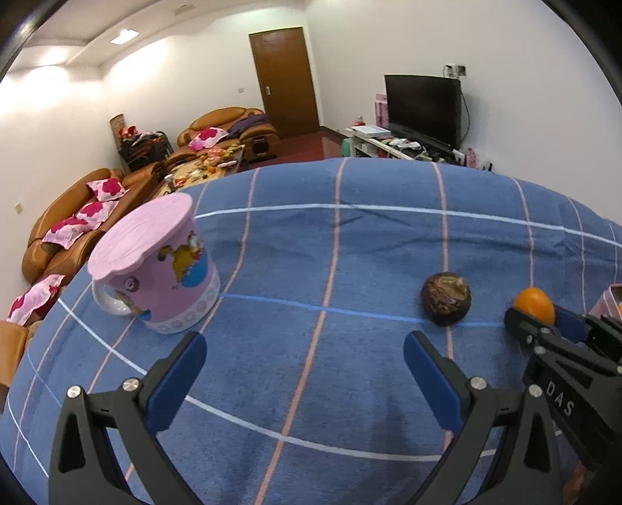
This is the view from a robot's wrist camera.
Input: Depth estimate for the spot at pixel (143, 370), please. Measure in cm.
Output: Approximately 14.5 cm.
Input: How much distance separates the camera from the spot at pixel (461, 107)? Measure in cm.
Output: I'd say 95.8 cm.
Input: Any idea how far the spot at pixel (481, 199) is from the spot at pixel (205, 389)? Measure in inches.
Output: The distance is about 10.1 in.
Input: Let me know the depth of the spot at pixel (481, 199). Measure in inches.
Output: About 6.2 in.
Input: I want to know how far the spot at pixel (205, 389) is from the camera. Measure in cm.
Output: 13.1 cm.
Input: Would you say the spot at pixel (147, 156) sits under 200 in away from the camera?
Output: yep
